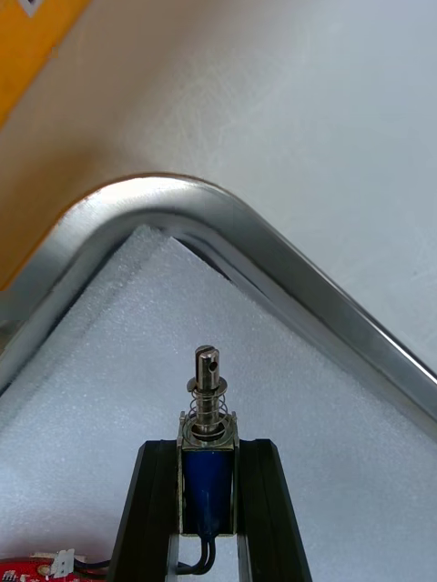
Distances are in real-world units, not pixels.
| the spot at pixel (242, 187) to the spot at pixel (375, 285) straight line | 67 mm. |
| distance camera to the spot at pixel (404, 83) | 131 mm. |
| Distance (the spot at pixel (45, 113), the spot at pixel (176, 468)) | 120 mm. |
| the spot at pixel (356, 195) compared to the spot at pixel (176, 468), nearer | The spot at pixel (176, 468). |
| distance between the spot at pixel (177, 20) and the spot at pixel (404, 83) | 85 mm. |
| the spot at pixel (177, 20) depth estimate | 121 mm. |
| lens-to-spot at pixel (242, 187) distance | 132 mm. |
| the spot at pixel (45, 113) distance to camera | 122 mm. |
